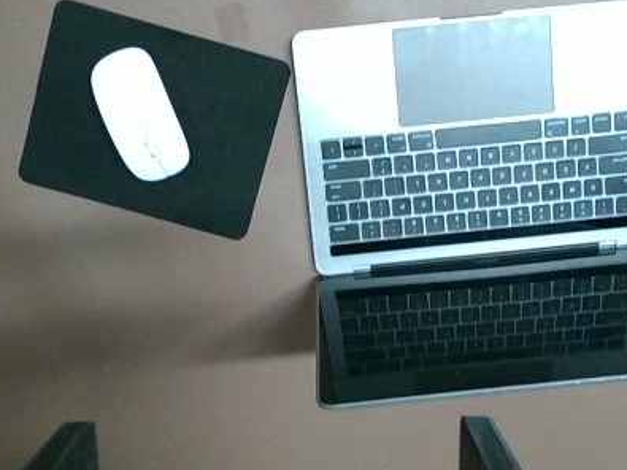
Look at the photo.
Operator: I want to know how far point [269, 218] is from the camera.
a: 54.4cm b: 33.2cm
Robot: a
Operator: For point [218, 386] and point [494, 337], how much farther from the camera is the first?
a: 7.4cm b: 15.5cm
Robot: b
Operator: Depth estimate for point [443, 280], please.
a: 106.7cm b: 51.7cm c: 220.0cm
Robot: b
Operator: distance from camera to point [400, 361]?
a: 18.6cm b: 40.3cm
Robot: b
